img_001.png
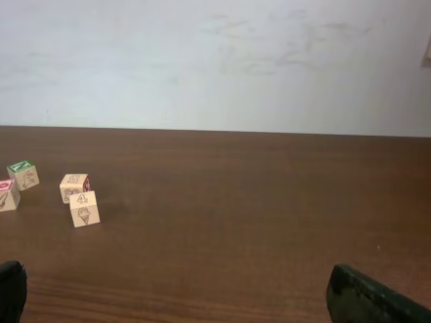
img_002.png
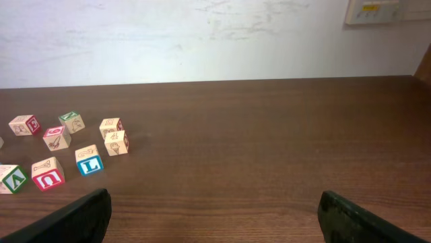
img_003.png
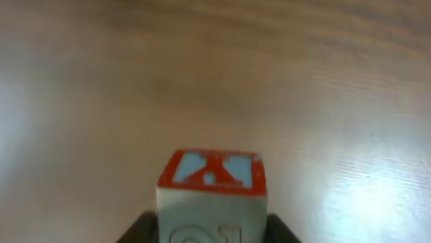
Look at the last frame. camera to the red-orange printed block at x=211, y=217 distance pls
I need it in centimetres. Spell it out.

Eight centimetres

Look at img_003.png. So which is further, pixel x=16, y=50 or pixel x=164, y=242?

Pixel x=16, y=50

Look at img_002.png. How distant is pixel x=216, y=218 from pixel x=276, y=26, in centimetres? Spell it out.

Forty-eight centimetres

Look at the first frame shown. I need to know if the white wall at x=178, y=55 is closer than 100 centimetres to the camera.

Yes

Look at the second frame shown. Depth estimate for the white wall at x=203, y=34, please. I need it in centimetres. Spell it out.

Fifty-six centimetres

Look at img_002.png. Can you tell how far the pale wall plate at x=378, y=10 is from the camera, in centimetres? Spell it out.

Fifty-two centimetres

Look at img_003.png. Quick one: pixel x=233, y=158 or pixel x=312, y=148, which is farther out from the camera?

Pixel x=312, y=148

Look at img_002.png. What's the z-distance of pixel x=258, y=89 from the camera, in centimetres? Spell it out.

Fifty-seven centimetres

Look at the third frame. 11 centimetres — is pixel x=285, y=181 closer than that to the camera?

No

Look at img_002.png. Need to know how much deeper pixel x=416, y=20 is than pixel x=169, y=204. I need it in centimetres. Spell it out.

Twenty-five centimetres

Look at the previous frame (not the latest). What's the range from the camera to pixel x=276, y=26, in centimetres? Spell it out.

Fifty-five centimetres

